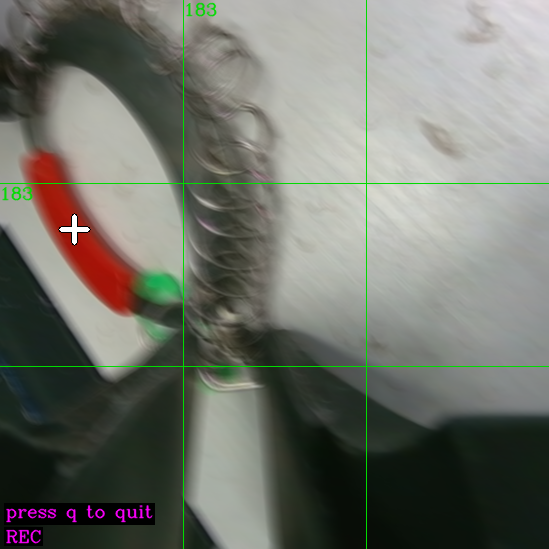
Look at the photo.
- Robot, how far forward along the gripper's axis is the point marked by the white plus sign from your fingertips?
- 5.8 centimeters from the fingertips.
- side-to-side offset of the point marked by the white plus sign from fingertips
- That's 6.2 centimeters to the left.
